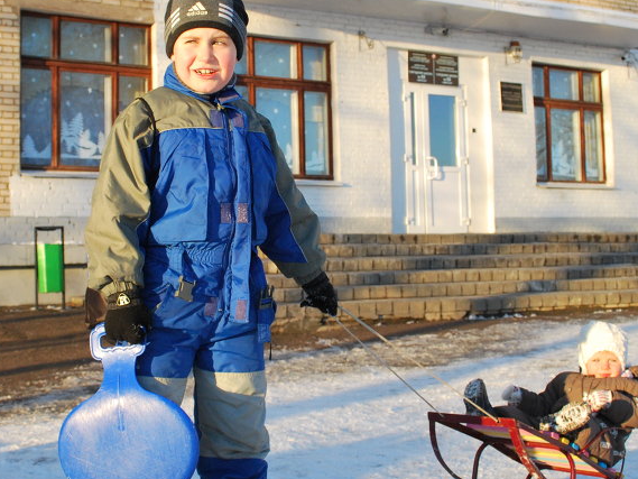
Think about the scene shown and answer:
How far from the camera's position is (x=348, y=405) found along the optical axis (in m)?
5.69

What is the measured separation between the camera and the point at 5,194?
10115 mm

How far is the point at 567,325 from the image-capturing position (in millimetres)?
8964

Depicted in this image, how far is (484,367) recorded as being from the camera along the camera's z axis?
6978 millimetres

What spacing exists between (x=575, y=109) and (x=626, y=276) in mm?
4027

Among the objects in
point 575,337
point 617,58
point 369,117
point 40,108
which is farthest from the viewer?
point 617,58

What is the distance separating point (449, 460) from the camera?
455cm

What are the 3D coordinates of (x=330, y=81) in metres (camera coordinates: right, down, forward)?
(0.15, -2.15, 12.41)

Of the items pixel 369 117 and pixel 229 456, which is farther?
pixel 369 117

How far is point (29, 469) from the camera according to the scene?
4215 millimetres

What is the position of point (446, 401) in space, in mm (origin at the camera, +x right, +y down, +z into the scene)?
(802, 1015, 5881)

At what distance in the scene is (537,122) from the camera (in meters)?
14.3

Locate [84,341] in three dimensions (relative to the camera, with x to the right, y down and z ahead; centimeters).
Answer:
(-202, 88, 787)

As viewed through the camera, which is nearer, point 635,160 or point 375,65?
point 375,65

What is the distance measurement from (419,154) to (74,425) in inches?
435

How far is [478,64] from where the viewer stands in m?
13.7

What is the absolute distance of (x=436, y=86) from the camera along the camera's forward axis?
43.5 ft

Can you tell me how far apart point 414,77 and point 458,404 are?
8.02m

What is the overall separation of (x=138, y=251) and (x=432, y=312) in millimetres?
7243

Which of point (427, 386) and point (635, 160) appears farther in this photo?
point (635, 160)

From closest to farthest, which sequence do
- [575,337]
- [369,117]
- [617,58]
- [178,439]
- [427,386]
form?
[178,439], [427,386], [575,337], [369,117], [617,58]

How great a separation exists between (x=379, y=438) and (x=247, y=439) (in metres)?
2.47

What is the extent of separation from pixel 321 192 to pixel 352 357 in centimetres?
509
